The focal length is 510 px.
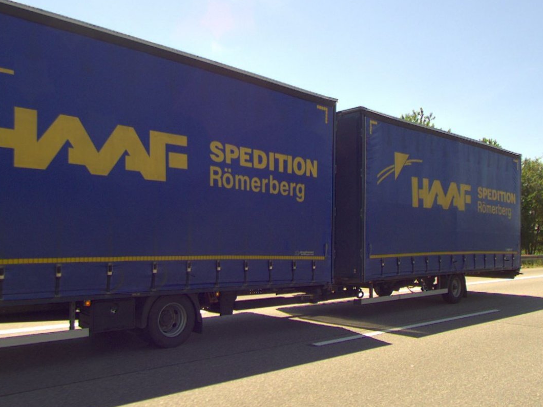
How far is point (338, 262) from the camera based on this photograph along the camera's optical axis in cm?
926

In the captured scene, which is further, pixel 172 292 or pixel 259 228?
pixel 259 228

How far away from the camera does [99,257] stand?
6027 mm

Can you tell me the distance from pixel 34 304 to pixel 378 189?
665 centimetres

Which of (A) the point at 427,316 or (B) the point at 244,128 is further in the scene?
(A) the point at 427,316

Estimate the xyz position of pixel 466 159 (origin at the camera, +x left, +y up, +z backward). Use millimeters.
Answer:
(-4733, 1013, -12774)

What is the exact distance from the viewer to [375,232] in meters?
10.0

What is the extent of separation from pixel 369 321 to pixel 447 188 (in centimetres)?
439

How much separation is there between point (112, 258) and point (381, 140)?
242 inches

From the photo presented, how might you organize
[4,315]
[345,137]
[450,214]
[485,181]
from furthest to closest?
1. [485,181]
2. [450,214]
3. [345,137]
4. [4,315]

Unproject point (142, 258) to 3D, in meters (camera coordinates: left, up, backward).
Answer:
(1.67, -0.67, -6.41)

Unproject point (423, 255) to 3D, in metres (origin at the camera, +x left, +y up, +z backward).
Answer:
(-3.33, -1.10, -11.32)

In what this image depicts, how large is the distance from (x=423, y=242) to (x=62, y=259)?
804cm

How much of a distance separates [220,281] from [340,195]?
302 centimetres

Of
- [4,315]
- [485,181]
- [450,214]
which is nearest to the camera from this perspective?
[4,315]

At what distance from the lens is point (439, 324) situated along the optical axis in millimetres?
8914

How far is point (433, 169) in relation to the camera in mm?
11725

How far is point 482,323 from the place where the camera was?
921 cm

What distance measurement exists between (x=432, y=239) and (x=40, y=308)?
8605 millimetres

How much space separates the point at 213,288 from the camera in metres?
7.33

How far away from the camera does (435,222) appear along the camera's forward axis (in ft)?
38.4

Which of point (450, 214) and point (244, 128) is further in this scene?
point (450, 214)

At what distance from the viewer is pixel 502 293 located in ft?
47.7
